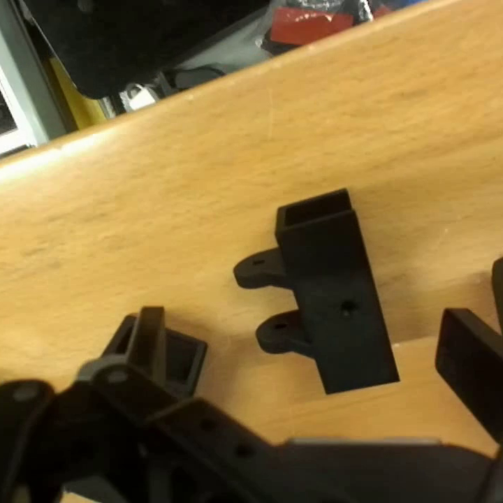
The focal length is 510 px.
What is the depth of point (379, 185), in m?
0.215
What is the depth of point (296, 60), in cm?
20.2
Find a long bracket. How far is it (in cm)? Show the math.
Pixel: (333, 330)
Opposite edges: (284, 206), (336, 391)
Size in pixels = sqrt((336 - 284)^2 + (391 - 206)^2) = 192 px
Physical size ≈ 8.0 cm
Distance from the camera = focal length * physical size / size in pixels = 510 * 8.0 / 192 = 21.2 cm
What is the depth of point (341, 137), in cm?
21.0
